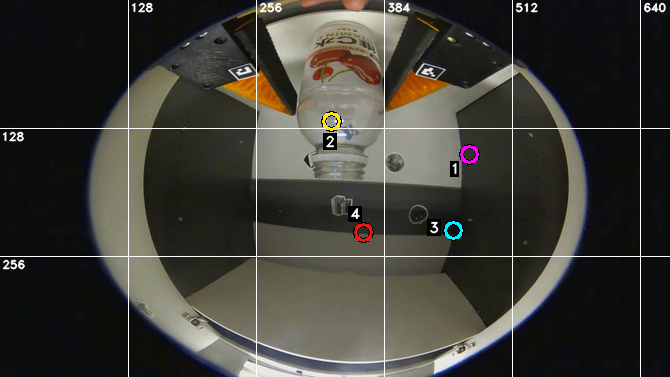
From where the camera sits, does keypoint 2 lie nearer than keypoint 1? Yes.
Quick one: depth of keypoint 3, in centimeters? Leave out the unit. 27.1
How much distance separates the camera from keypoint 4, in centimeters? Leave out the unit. 31.0
